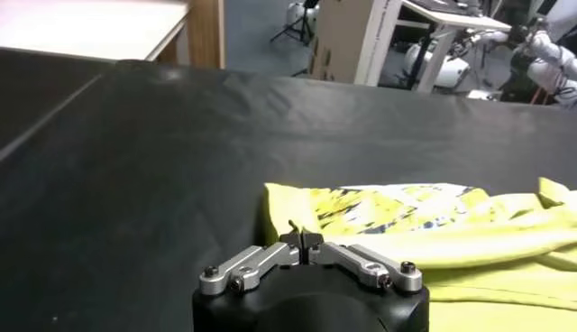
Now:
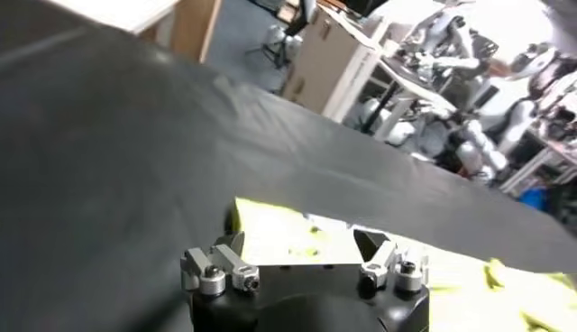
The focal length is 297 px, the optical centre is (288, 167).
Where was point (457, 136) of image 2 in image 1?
[522, 56]
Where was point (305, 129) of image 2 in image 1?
[326, 102]
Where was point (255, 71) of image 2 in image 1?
[284, 56]
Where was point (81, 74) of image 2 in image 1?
[104, 113]
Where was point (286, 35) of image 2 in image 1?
[306, 9]
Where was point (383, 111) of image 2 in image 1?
[427, 54]
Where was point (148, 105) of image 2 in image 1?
[165, 124]
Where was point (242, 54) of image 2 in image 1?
[268, 42]
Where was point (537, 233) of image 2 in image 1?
out of view
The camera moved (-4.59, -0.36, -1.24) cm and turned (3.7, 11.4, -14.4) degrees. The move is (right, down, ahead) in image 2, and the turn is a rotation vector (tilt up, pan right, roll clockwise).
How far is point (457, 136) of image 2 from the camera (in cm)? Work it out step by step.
Match in image 1: (522, 56)
Lens distortion: small
With the camera's turn undone = (522, 56) rotated by (-3.7, -11.4, 14.4) degrees = (451, 135)
Disparity in x = 451 - 457 = -6 px, too small to triangulate
Depth by eye ≈ 209.4 cm
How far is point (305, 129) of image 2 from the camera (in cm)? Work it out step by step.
Match in image 1: (326, 102)
Lens distortion: small
With the camera's turn undone = (326, 102) rotated by (-3.7, -11.4, 14.4) degrees = (279, 126)
Disparity in x = 279 - 305 = -26 px
Pixels from centre = 279 - 288 = -9 px
Depth = (focal length · move right - pixels from centre · move ahead) / disparity = (297 · (-4.59) - (-9) · (-1.24)) / (-26) = (-1363.23 - 11.16) / (-26) = -1374.39 / (-26) = 52.9 cm
